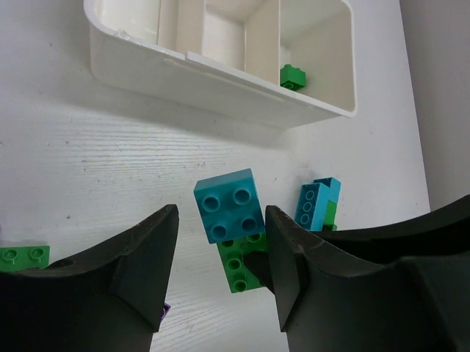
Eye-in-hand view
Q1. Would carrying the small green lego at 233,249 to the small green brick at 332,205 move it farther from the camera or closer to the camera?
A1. farther

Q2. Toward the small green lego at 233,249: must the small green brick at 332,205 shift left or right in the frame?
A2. left

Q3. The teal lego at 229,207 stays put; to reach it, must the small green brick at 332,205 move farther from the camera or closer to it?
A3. closer

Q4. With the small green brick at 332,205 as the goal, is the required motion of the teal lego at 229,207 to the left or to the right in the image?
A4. right

